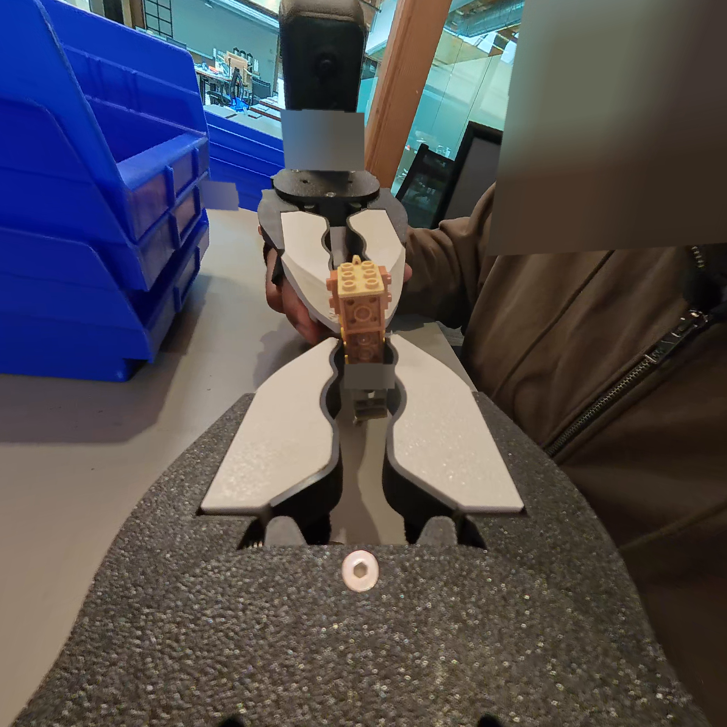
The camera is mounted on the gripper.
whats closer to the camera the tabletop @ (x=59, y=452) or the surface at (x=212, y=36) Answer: the tabletop @ (x=59, y=452)
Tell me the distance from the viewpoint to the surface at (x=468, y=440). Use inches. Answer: about 3.1 inches
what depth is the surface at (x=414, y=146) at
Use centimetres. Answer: about 401.8 centimetres
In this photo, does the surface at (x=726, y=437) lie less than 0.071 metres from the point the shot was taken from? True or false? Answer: false
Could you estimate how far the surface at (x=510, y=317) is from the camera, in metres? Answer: about 0.302 metres
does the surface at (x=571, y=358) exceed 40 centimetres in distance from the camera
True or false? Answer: false
